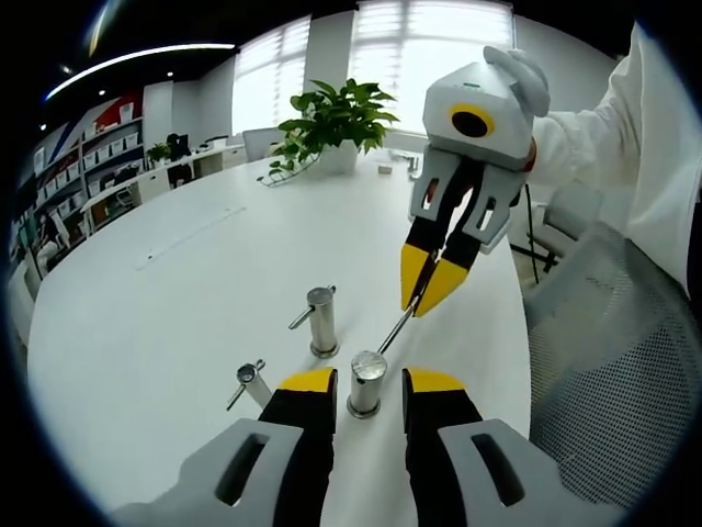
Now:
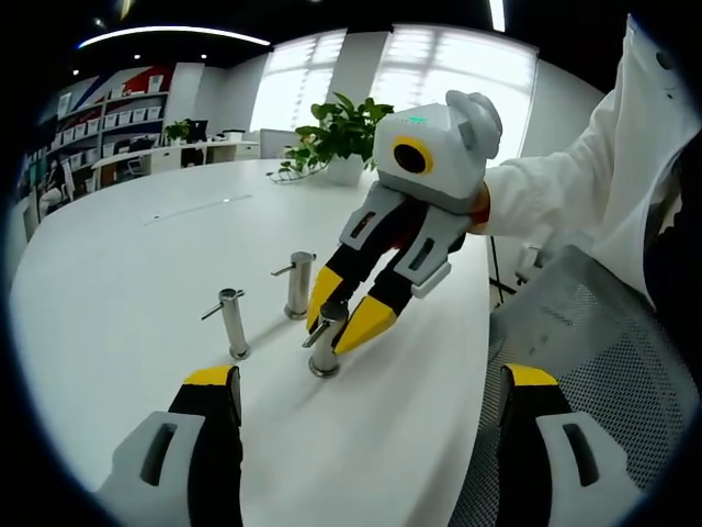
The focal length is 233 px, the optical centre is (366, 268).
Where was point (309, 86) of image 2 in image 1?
[284, 78]
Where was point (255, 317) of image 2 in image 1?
[280, 363]
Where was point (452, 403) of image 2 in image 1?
[503, 415]
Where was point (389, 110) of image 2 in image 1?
[374, 88]
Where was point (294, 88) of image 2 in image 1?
[269, 84]
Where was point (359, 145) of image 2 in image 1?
[348, 130]
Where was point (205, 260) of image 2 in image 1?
[210, 300]
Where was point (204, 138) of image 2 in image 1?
[188, 152]
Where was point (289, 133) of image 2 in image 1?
[272, 130]
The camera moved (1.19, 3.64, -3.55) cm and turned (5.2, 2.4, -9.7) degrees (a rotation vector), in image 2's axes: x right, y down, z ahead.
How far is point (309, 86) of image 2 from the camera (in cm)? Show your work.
In image 1: (284, 78)
Lens distortion: too large to triangulate
Depth by eye ≈ 252.8 cm
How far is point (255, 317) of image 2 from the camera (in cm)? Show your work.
In image 1: (280, 363)
Lens distortion: too large to triangulate
Depth by eye ≈ 20.6 cm
